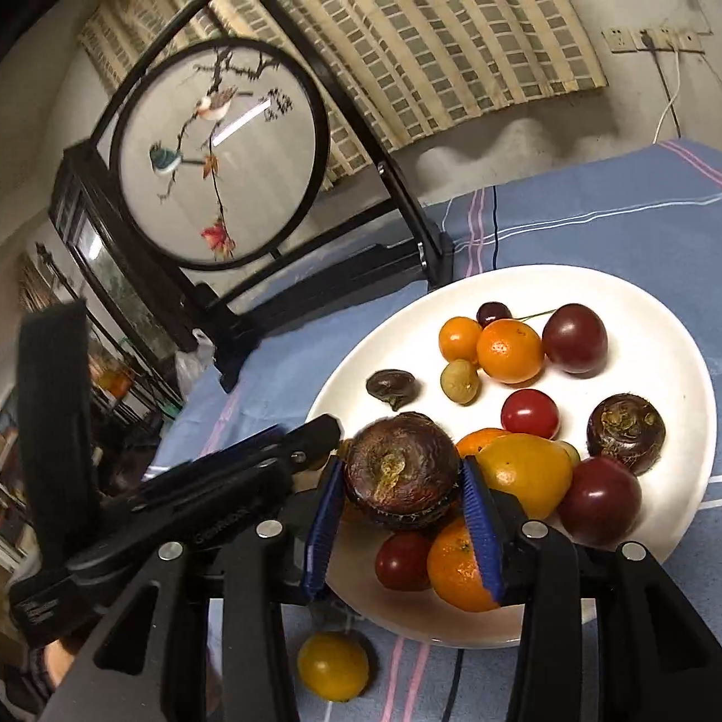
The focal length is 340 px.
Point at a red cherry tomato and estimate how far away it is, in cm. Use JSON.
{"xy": [530, 412], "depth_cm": 16.3}
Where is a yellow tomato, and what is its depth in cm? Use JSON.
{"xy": [334, 665], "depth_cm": 12.2}
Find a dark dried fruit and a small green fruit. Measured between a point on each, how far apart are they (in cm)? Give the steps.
Dark dried fruit: at (392, 386), depth ≈ 23.5 cm
Small green fruit: at (460, 381), depth ≈ 21.0 cm
Gap across the image ≈ 4.3 cm
Depth gap = 23.5 − 21.0 = 2.5 cm
Total distance = √(gap across the image² + depth gap²) = √(4.3² + 2.5²) = 5.0 cm
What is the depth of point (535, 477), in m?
0.11
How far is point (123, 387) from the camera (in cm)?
205.3
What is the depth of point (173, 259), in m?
0.36
